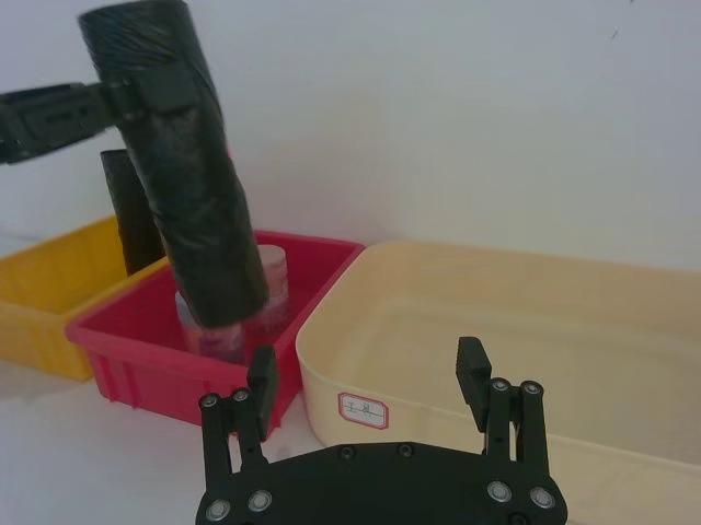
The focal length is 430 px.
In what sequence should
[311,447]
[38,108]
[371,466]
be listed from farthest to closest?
[311,447], [38,108], [371,466]

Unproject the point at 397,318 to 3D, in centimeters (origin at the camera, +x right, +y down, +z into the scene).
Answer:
(4.7, 6.0, 45.8)

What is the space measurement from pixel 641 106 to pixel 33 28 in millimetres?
667

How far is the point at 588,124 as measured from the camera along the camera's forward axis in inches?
14.80

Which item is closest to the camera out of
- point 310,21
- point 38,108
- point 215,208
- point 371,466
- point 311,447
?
point 371,466

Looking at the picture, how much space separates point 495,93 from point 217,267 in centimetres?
30.5

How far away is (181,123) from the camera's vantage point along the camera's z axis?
0.625 feet

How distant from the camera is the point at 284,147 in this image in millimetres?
478

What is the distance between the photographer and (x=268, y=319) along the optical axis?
418 millimetres

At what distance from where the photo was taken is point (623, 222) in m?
0.40

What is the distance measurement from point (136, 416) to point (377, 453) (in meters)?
0.30

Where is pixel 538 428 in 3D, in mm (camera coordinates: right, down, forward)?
(59, 53, 137)

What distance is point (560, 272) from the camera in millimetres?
426

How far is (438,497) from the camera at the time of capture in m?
0.10

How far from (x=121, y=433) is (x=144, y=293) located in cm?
12.2

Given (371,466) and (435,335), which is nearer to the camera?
(371,466)

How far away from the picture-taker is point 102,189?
1.938 ft

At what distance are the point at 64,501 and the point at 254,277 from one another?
208 millimetres

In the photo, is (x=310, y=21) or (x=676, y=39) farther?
(x=310, y=21)

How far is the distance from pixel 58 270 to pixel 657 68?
628 millimetres

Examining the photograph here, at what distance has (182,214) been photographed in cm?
20.4

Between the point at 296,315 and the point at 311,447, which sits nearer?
the point at 311,447

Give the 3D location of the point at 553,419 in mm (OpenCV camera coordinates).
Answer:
(160, 125, 341)
